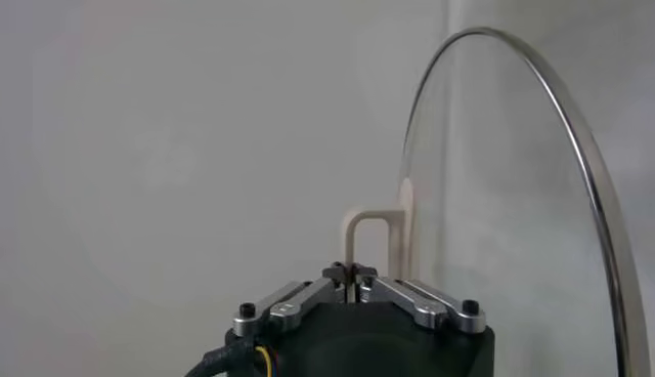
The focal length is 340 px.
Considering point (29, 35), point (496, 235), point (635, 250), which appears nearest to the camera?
point (635, 250)

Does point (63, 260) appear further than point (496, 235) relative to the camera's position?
Yes

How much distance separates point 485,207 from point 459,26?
265 mm

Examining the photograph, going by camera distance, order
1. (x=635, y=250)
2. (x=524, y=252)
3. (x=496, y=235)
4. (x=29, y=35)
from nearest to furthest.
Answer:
(x=635, y=250)
(x=524, y=252)
(x=496, y=235)
(x=29, y=35)

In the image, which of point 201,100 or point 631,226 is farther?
point 201,100

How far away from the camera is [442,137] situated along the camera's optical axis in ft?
1.783

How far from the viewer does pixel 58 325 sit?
1.858ft

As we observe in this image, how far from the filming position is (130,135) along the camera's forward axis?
0.547 m

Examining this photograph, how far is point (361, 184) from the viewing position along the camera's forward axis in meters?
0.558

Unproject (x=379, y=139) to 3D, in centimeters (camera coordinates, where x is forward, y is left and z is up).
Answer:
(55.2, -7.9, 8.5)

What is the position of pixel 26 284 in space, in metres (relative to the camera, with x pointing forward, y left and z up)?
(0.555, 0.508, -0.154)

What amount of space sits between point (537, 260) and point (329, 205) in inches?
13.05

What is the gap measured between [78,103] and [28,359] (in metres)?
0.436

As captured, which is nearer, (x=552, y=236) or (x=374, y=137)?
(x=552, y=236)

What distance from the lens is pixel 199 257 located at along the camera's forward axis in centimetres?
56.7

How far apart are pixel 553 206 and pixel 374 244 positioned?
326 millimetres

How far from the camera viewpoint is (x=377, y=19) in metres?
0.536

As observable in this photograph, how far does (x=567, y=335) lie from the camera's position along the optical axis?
248 millimetres

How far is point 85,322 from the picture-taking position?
0.570 meters

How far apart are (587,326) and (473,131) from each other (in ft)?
0.846

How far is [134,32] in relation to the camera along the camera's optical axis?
52.9cm

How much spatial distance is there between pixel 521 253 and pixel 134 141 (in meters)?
0.571

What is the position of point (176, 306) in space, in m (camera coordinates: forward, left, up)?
(0.573, 0.265, -0.197)
